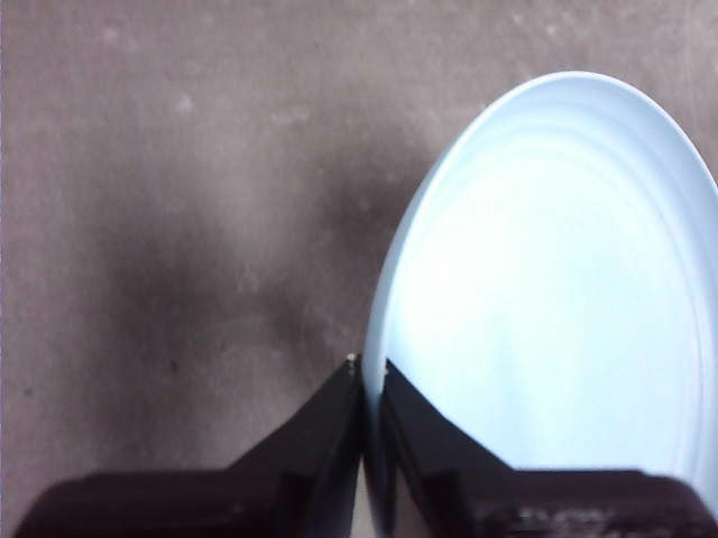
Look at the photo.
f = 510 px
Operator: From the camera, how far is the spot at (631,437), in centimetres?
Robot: approx. 21.4 cm
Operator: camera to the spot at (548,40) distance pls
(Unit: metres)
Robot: approx. 0.541 m
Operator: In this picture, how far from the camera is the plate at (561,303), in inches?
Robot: approx. 8.0 in
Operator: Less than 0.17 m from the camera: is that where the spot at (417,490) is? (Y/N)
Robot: Y
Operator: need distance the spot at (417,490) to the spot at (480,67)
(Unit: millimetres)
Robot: approx. 488 mm
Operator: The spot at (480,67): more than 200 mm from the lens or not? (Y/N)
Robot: Y
